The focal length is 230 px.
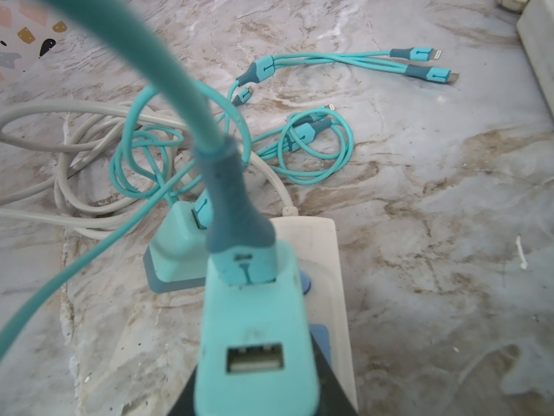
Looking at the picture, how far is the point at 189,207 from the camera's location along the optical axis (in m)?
0.11

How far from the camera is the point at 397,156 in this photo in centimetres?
17.7

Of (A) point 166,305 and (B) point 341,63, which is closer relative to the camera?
(A) point 166,305

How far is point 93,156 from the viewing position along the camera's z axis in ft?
0.71

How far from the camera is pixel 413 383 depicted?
0.12 metres

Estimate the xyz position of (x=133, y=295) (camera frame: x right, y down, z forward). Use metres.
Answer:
(-0.099, 0.056, 0.154)

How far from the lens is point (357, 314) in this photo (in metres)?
0.13

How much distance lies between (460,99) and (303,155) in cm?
13.0

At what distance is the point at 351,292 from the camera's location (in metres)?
0.14

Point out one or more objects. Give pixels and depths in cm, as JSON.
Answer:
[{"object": "teal plug", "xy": [255, 342], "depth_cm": 5.1}]

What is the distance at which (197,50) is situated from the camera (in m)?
0.29

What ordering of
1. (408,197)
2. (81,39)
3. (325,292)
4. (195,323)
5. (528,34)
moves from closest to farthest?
(325,292) → (195,323) → (408,197) → (528,34) → (81,39)

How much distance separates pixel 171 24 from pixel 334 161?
0.34 m

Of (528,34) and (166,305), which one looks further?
(528,34)

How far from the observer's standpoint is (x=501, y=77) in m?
0.20

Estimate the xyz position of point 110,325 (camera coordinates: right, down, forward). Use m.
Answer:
(-0.110, 0.072, 0.147)

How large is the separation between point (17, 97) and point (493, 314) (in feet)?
1.81

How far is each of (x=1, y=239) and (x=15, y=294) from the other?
65mm
